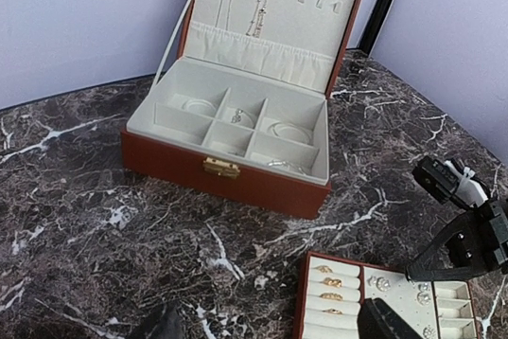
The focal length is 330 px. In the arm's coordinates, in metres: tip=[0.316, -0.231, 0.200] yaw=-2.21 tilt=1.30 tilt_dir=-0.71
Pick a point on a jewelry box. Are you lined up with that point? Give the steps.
Jewelry box: pixel (178, 162)
Where the gripper would land if lowered vertically: below the picture
Error right in the picture ≈ -0.062 m
Error up in the picture ≈ 0.211 m
Picture right, in the arm's axes = (cos(yaw), sin(yaw)) = (cos(-2.21), sin(-2.21)) = (-0.597, -0.803)
Picture up, in the arm's axes = (-sin(yaw), cos(yaw)) = (0.803, -0.597)
Move = error right · picture right + error up · picture up = -0.062 · (-0.597, -0.803) + 0.211 · (0.803, -0.597) = (0.206, -0.076) m
Target = tip + move = (0.316, -0.231) + (0.206, -0.076) = (0.522, -0.307) m
Length of the move = √(0.206² + (-0.076)²) = 0.220 m
Lined up (within 0.02 m)? 0.220 ≥ 0.02, so no
